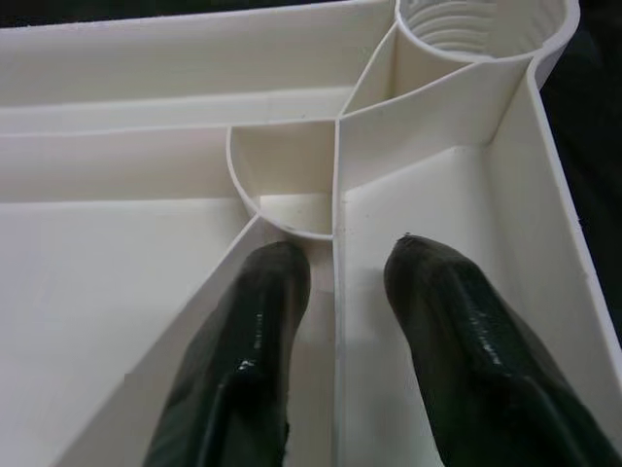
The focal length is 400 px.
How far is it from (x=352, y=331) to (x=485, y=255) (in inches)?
1.81

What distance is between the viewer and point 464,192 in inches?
5.01

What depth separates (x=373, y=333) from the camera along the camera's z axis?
0.10m

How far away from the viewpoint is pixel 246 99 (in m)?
0.17

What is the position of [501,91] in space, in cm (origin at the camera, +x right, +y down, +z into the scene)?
(5.4, -4.1, 11.5)

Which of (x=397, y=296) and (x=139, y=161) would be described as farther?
(x=139, y=161)

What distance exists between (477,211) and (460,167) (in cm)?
1.8

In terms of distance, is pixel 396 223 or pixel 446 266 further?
pixel 396 223

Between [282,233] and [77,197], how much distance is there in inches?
3.51

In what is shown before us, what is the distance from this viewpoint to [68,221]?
14.3 centimetres

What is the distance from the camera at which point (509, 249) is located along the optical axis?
11.2 centimetres

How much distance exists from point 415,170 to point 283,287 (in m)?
0.08

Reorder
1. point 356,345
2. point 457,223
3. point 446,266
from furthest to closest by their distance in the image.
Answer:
1. point 457,223
2. point 356,345
3. point 446,266

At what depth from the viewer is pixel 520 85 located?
112mm

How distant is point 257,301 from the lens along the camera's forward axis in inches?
2.68

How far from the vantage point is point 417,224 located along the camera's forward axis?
0.12 metres

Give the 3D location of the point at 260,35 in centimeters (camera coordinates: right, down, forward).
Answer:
(-2.0, -6.9, 13.7)

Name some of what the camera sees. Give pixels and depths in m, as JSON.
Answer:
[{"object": "rib", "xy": [336, 320], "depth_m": 0.098}]
